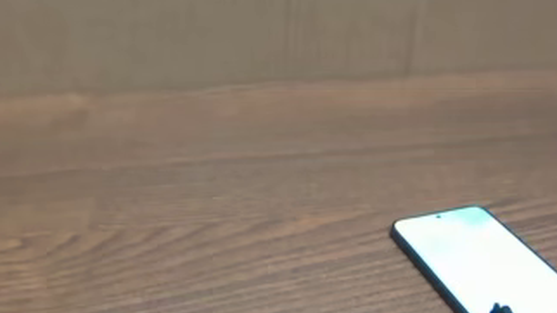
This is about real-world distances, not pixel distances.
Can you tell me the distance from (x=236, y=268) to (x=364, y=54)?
36.6cm

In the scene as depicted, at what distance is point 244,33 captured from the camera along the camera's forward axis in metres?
0.61

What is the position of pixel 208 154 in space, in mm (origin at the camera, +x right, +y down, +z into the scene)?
(-62, -2, 490)

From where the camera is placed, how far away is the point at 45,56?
569 millimetres

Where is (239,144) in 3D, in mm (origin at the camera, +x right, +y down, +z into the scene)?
(-36, -11, 508)

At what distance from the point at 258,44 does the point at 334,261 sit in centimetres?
31.4

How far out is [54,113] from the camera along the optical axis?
55.0 cm

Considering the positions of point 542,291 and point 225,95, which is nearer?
point 542,291

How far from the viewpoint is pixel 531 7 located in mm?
671

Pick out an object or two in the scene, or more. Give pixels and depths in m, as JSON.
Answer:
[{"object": "phone", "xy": [524, 291], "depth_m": 0.351}]

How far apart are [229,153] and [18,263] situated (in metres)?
0.20

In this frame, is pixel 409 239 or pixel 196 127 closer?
pixel 409 239

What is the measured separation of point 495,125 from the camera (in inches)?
22.26

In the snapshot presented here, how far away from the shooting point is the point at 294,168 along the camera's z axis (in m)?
0.48

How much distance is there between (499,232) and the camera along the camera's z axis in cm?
39.9

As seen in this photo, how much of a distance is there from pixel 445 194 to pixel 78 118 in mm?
344

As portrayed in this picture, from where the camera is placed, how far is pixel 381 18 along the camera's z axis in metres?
0.64

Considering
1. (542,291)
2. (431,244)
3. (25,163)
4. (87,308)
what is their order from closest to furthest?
1. (87,308)
2. (542,291)
3. (431,244)
4. (25,163)
